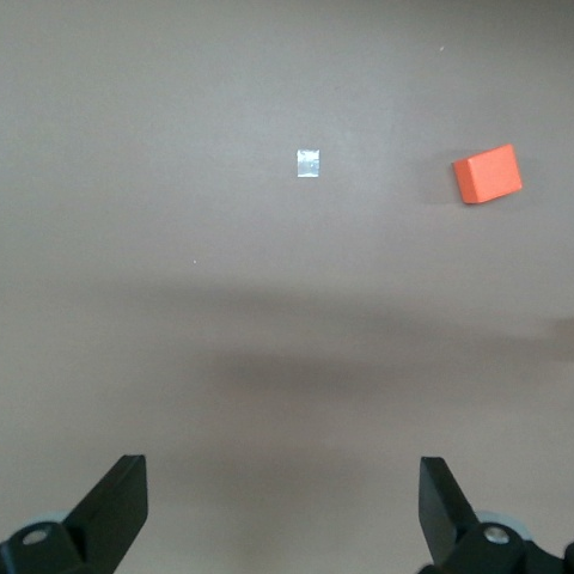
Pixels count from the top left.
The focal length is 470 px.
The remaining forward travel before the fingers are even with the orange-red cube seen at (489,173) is 33 cm.
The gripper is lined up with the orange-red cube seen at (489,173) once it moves 19 cm to the right and 16 cm up.
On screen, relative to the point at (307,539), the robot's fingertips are higher.
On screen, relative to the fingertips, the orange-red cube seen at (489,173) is higher.
